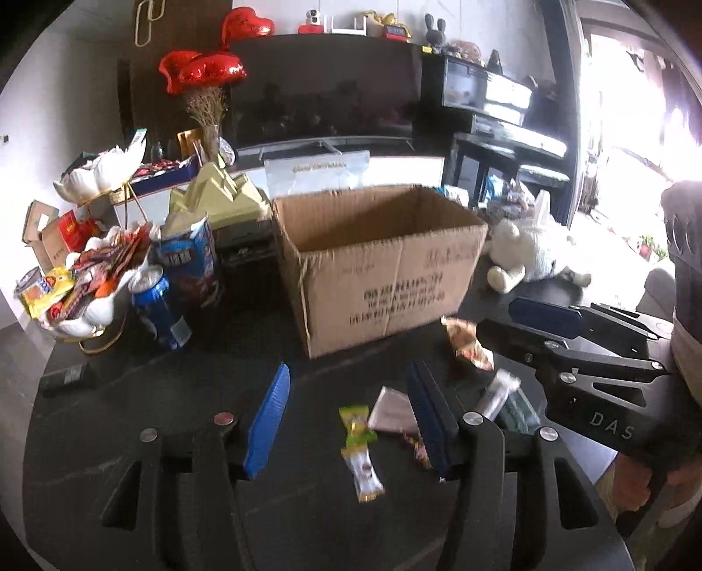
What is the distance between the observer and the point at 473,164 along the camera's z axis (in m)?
1.749

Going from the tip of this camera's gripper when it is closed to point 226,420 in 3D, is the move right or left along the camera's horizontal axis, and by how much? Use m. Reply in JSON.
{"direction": "left", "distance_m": 0.039}

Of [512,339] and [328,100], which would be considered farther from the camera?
[328,100]

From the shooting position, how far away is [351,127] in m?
1.428

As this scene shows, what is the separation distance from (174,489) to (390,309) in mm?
282

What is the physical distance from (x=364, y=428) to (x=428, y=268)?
0.600 ft

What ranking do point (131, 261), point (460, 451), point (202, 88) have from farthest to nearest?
1. point (202, 88)
2. point (131, 261)
3. point (460, 451)

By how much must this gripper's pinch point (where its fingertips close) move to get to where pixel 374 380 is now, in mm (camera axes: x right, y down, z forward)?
(32, 60, 173)

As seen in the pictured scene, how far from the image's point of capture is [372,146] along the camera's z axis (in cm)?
150.7

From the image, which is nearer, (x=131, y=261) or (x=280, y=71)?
(x=131, y=261)

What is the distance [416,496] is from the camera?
0.199m

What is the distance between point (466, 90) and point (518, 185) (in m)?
1.310

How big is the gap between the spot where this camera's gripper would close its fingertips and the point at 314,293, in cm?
13.1

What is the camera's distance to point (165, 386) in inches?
10.89

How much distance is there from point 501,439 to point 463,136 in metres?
1.693

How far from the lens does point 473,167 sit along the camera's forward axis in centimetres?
175.6

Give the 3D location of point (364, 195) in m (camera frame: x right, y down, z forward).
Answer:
(0.024, -0.146, 0.361)

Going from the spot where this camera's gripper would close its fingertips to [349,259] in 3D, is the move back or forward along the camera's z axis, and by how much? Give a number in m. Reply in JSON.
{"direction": "forward", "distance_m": 0.110}

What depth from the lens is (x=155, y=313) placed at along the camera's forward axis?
26.8 cm

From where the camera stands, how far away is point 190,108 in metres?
0.985

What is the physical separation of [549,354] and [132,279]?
0.405 meters

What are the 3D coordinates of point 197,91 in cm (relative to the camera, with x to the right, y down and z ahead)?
(-77.7, -106.8, 91.7)

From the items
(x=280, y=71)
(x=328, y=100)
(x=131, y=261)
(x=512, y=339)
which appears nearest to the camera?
(x=512, y=339)

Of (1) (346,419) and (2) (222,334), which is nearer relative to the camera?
(1) (346,419)

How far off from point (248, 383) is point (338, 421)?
0.116 meters

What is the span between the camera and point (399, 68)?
1198 mm

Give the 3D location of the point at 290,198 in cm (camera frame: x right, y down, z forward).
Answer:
(-7.3, -12.9, 32.6)
